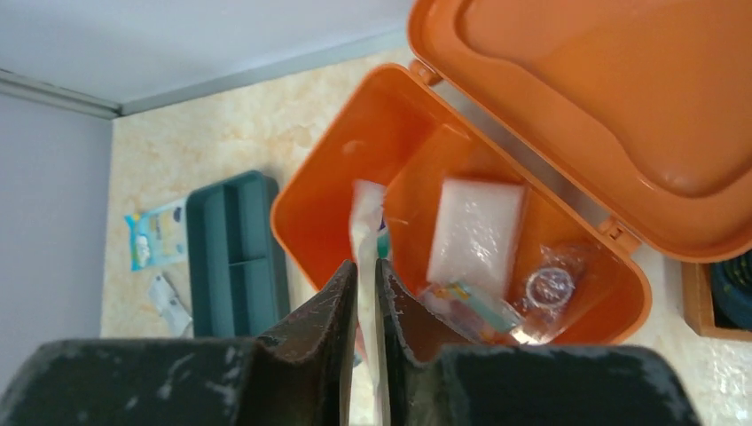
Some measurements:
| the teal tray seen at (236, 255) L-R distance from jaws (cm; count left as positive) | 17.3 |
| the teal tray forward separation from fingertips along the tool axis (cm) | 19.5 |
